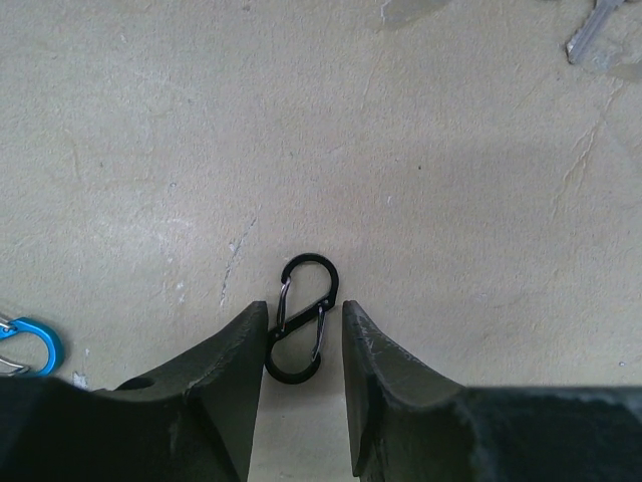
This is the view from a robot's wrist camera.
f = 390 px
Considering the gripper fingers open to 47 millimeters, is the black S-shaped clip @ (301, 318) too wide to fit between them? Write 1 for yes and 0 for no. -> 0
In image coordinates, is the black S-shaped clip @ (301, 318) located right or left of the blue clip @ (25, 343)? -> right
